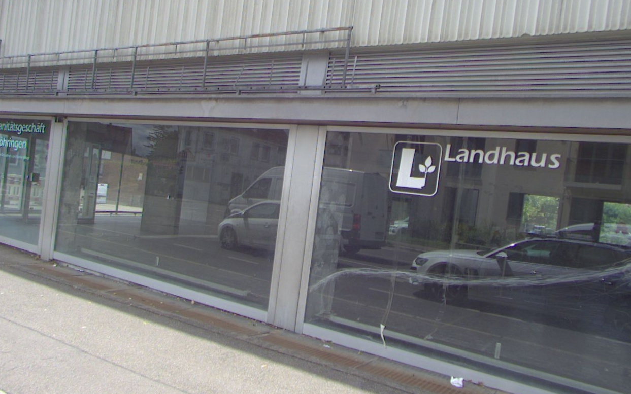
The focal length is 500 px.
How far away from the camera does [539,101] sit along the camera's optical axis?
419 centimetres

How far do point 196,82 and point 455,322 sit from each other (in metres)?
4.64

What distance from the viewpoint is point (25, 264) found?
775cm

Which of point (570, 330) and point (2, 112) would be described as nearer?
point (570, 330)

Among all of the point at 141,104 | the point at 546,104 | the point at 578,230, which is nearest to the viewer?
the point at 546,104

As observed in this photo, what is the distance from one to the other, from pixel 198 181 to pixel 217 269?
38.5ft

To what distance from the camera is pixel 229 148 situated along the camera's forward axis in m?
12.7

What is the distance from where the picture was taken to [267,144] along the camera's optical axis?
12.5 m

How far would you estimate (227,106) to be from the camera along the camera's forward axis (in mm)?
5888

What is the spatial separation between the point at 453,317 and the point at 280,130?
3.56 meters

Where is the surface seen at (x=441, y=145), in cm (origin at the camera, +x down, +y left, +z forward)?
(-47, -121, 486)

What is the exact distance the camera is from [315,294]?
18.6 feet

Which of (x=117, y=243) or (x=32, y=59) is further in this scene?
(x=117, y=243)

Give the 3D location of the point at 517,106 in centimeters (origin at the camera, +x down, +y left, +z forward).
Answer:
(-73, -168, 426)

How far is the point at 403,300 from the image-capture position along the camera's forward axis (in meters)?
7.93

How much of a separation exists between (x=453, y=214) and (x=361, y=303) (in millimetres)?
3922

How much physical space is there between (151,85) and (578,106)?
539 cm

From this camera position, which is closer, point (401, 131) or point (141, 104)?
point (401, 131)

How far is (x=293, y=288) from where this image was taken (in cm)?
563

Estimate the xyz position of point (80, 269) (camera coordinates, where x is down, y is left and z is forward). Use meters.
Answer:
(1.10, 3.69, 7.74)

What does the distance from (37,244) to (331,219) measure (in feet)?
18.3

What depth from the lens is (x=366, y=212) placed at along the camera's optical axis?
1799 cm

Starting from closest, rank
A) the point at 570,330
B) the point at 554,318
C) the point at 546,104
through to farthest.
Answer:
the point at 546,104, the point at 570,330, the point at 554,318
